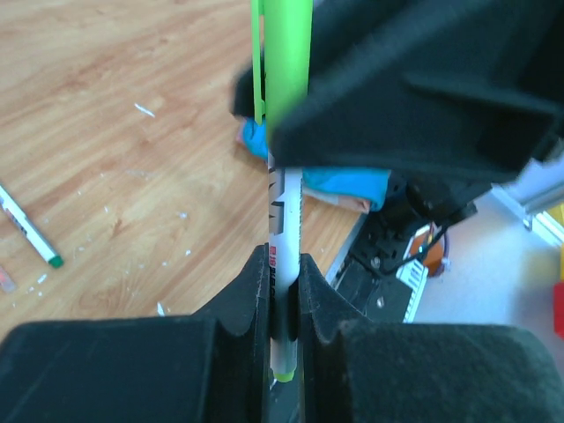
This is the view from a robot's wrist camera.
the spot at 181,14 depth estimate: 51.8 cm
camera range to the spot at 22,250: 29.2 cm
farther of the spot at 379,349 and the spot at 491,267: the spot at 491,267
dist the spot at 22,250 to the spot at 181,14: 40.9 cm
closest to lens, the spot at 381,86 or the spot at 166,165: the spot at 381,86
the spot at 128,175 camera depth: 36.5 cm
